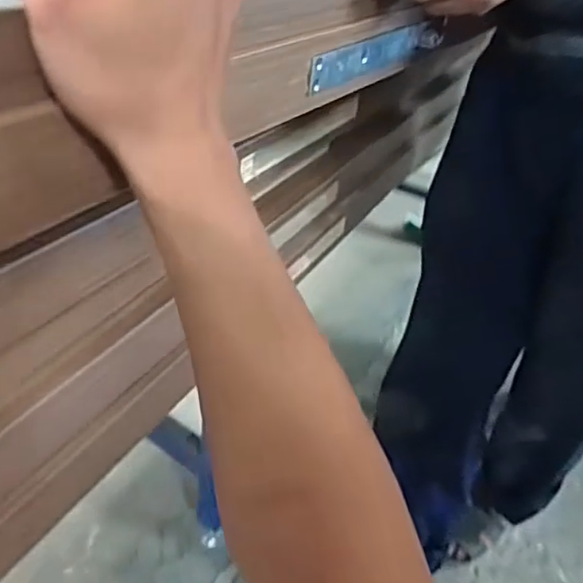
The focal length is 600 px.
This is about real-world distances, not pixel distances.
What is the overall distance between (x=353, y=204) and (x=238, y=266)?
56.0 cm

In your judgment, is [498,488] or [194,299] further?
[498,488]

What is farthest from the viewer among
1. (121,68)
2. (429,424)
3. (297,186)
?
(429,424)

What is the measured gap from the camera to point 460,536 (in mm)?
1116

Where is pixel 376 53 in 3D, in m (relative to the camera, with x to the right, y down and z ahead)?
(0.063, -0.180, 0.446)

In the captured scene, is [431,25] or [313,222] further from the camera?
[313,222]

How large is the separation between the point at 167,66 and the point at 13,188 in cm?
7.6

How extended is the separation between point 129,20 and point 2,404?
263 mm

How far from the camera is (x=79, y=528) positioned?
1087 millimetres

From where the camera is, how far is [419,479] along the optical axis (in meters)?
0.952

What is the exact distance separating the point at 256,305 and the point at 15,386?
0.197 metres

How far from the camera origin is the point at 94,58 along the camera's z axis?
19.7 centimetres

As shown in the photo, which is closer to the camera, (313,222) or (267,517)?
(267,517)

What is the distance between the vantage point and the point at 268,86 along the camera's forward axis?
0.351m

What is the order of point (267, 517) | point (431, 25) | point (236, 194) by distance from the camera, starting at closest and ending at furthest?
1. point (236, 194)
2. point (267, 517)
3. point (431, 25)

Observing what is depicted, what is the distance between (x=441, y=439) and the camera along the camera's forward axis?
3.044 feet

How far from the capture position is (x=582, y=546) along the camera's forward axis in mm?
1175

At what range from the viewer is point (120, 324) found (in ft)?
1.328

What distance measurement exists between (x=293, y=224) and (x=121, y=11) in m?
0.464

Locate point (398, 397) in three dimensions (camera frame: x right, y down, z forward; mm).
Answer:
(148, 147, 922)

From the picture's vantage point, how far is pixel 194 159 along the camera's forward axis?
0.226 m

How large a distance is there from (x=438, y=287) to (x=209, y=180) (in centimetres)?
64.7

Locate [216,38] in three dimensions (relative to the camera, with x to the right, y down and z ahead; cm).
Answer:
(-2.9, -9.9, 22.3)
